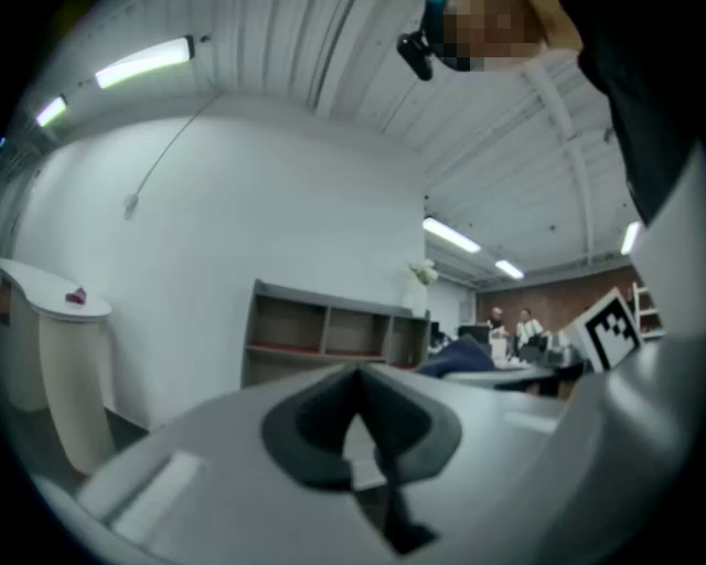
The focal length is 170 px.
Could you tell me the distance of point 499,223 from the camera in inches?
87.35

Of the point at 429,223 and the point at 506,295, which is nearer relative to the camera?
the point at 429,223

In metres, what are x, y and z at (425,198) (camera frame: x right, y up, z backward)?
(1.010, 1.201, -2.134)

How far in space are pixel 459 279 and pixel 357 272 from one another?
5206mm

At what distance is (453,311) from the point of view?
5.014 meters

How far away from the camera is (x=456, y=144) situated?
1238 millimetres

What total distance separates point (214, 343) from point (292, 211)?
75.2cm

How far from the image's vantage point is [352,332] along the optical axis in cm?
83.0

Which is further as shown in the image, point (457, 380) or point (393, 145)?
point (393, 145)

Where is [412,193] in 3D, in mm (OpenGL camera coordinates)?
(463, 714, -1215)

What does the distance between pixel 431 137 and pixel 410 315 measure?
169.1 centimetres

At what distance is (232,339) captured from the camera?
2.032 ft

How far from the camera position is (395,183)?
1160 mm

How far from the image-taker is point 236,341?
2.052 feet

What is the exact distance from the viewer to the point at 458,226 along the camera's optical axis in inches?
102.88

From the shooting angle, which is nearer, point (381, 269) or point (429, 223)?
point (381, 269)

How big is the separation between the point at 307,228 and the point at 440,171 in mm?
1858

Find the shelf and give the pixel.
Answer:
(330,332)
